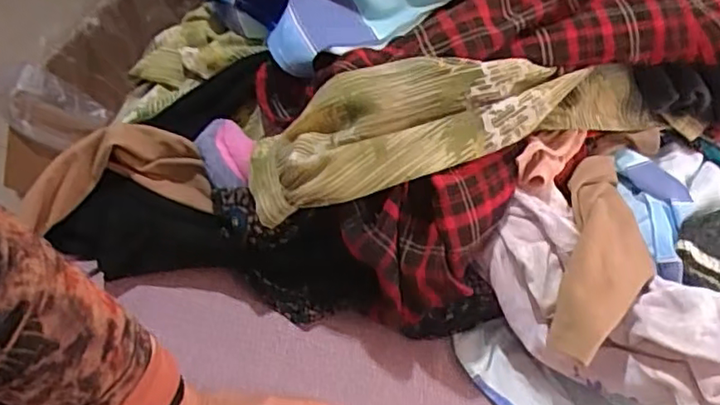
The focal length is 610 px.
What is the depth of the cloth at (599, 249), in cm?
50.7
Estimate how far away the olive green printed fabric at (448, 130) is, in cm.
53.5
